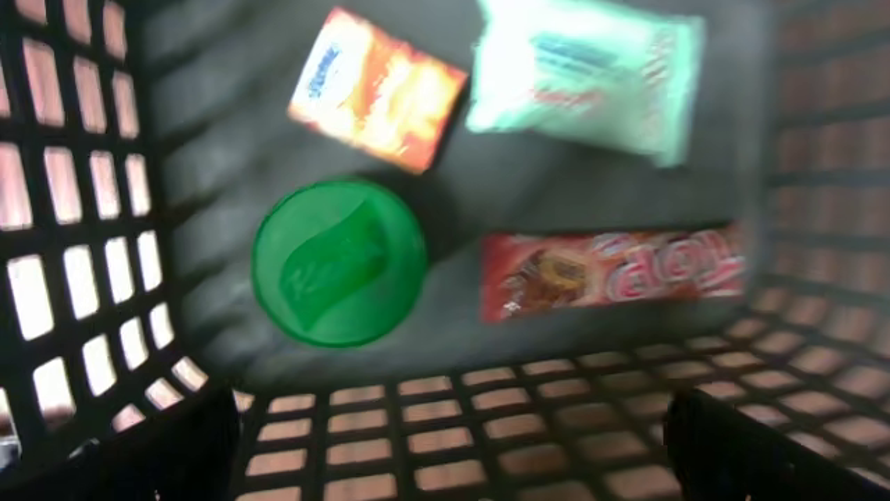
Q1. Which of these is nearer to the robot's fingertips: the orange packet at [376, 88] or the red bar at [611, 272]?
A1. The orange packet

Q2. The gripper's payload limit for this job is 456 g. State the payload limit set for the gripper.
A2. 456 g

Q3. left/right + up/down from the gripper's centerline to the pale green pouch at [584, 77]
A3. Right: 73 mm, up: 50 mm

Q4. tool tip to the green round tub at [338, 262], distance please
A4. 87 mm

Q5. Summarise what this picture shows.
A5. A dark basket with openwork sides holds a few packaged items, seen from above, with dark gripper tips at the lower edge.

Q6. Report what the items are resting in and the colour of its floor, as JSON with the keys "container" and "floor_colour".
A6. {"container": "basket with grid-like sides", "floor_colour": "dark grey"}

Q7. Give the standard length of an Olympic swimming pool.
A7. 50 metres

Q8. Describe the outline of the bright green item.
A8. It looks round, like a circle.

